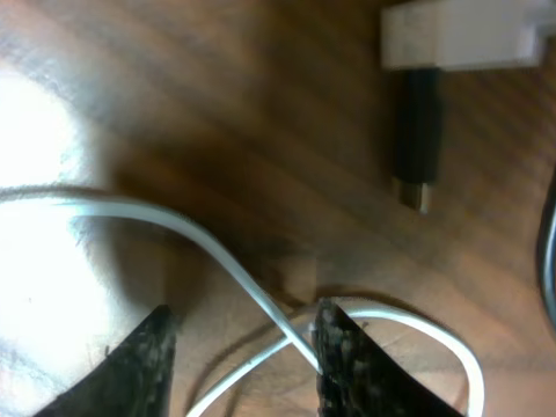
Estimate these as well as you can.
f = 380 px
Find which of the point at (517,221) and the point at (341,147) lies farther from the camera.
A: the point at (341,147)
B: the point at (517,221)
B
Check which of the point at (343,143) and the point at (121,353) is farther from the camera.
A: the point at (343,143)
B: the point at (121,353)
A
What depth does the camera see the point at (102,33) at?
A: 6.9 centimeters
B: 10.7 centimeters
A
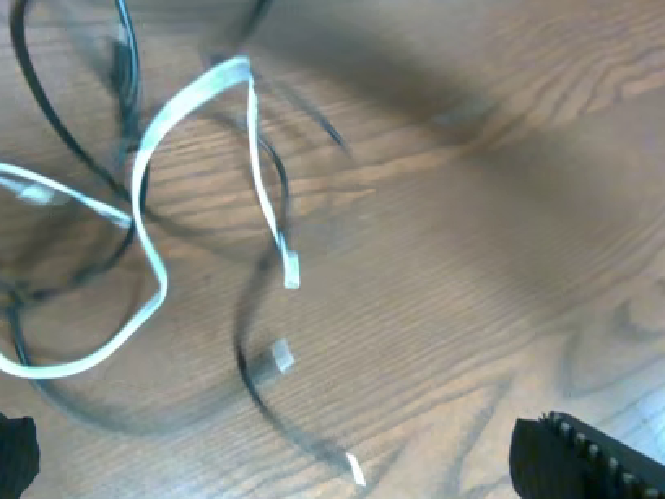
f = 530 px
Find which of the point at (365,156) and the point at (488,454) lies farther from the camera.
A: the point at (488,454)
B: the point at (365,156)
B
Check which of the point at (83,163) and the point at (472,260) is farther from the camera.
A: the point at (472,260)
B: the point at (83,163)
A
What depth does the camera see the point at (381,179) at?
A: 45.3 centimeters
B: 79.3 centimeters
A
